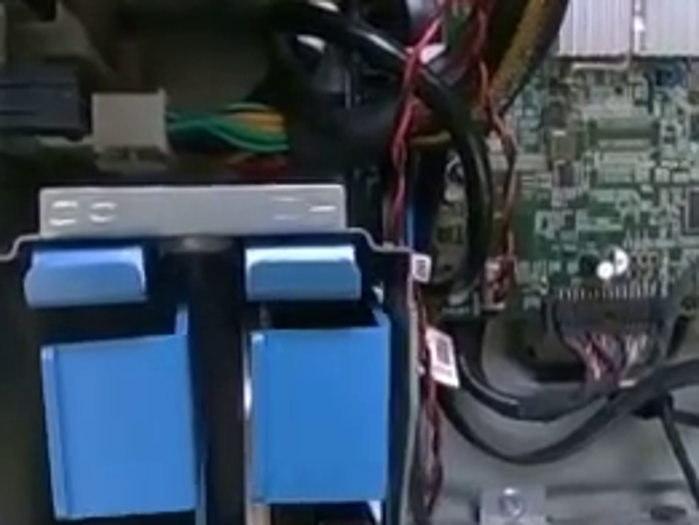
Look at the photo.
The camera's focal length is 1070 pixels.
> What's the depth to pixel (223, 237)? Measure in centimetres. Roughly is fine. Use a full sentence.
The distance from the camera to pixel (223, 237) is 16 centimetres.
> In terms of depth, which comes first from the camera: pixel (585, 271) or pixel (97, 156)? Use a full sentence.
Between pixel (585, 271) and pixel (97, 156), the lens is nearest to pixel (97, 156).
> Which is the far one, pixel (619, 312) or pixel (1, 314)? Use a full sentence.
Between pixel (619, 312) and pixel (1, 314), the more distant from the lens is pixel (619, 312).
